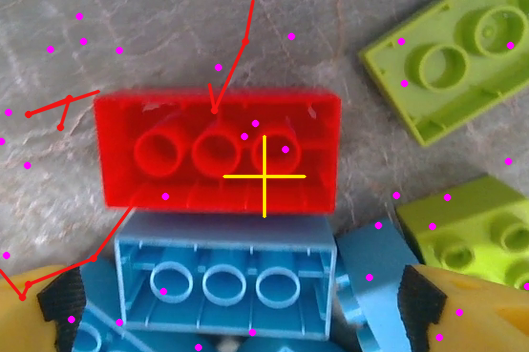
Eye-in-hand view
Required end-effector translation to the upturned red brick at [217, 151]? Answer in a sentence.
To bring the fingertips to the upturned red brick at [217, 151], the gripper must move 0.2 inches to the left, 0.9 inches up and 1.0 inches forward.
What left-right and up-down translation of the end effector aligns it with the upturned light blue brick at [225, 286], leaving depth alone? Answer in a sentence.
Before approaching the upturned light blue brick at [225, 286], the arm must first move 0.2 inches to the left and 0.7 inches down.
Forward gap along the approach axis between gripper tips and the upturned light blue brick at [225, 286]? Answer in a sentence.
Counting only the direction the gripper points, the upturned light blue brick at [225, 286] is ahead of the jaw tips by 0.6 inches.
